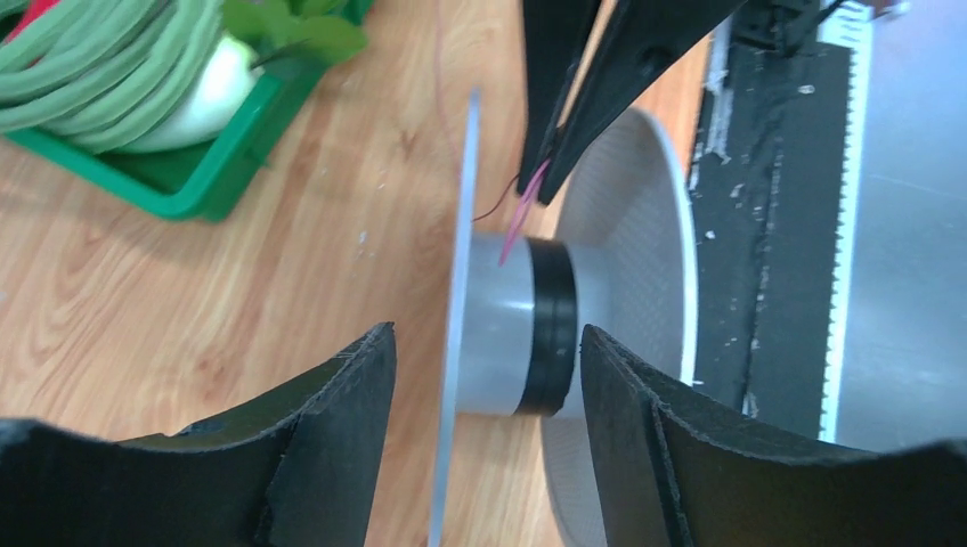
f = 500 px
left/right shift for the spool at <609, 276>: right by 4.8 cm
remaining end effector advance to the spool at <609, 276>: 4.6 cm
